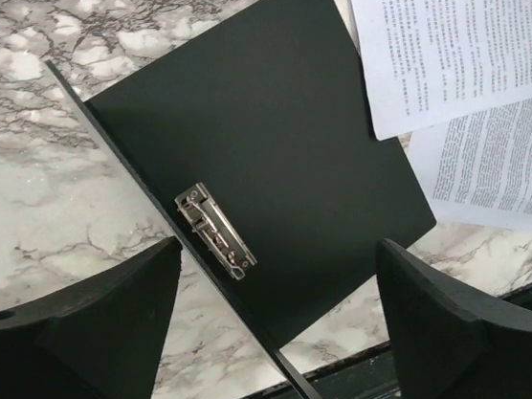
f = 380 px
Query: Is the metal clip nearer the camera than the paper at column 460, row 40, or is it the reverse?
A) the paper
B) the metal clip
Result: B)
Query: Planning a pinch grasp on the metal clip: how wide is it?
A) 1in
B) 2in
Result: A)
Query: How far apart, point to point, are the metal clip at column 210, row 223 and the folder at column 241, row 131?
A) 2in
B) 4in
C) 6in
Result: B)
